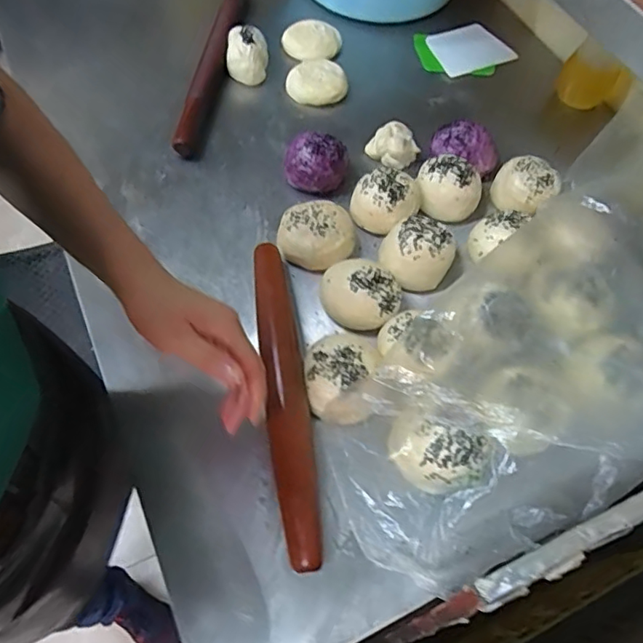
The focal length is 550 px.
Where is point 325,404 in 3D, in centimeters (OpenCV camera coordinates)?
(0.4, 8.2, 54.5)

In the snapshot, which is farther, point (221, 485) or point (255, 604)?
point (221, 485)

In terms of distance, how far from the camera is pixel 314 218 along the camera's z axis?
65.4 centimetres

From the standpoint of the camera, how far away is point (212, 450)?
0.550m

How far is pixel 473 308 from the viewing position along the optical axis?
601 millimetres

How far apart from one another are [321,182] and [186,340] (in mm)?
380

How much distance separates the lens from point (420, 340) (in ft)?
1.866

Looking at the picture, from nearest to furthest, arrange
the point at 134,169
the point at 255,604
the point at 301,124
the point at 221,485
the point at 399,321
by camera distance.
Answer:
1. the point at 255,604
2. the point at 221,485
3. the point at 399,321
4. the point at 134,169
5. the point at 301,124

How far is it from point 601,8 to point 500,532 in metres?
0.497

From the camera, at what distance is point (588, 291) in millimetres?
607

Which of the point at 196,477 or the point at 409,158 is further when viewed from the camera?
the point at 409,158

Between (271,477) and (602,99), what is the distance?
0.757 m

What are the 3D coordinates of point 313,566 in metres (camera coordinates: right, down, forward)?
(-0.007, 0.212, 0.473)

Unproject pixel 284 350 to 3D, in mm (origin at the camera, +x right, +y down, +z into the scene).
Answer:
(-38, 29, 562)

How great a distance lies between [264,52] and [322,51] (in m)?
0.100

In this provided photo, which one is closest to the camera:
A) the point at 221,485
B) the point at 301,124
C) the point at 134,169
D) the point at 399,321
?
the point at 221,485

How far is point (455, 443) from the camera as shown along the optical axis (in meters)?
0.511

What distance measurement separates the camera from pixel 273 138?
784 mm

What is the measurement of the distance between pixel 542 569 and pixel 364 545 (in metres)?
0.181

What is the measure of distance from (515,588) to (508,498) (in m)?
0.179

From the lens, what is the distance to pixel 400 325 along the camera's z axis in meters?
0.584

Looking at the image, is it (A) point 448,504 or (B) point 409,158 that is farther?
(B) point 409,158

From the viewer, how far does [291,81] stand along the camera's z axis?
830 mm
